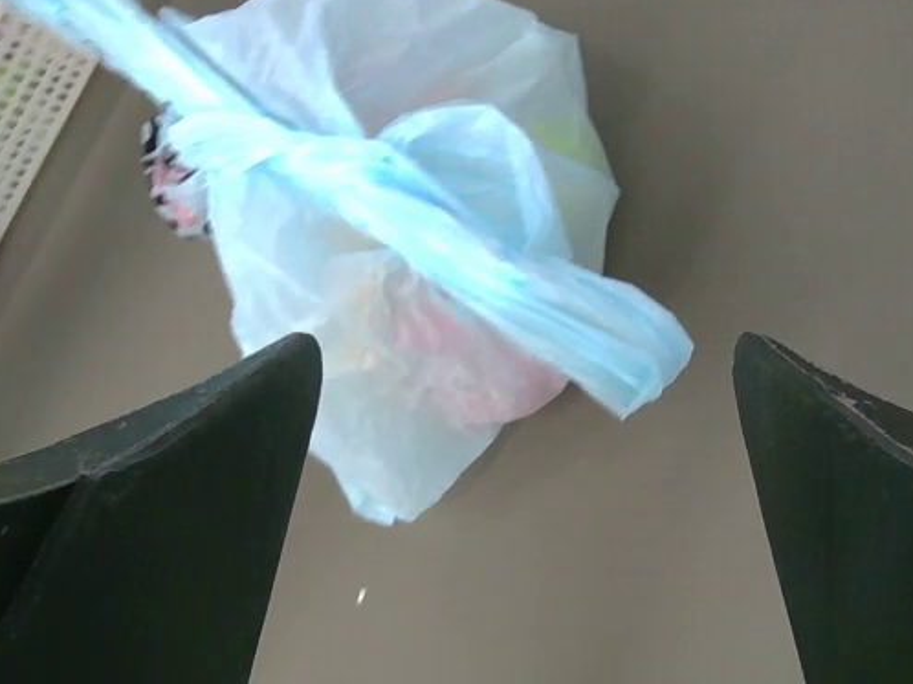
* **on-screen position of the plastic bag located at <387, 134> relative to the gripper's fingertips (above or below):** Above
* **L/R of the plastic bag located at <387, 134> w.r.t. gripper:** Left
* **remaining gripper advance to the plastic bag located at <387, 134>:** 3.9 in
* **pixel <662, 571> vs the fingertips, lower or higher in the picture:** Lower
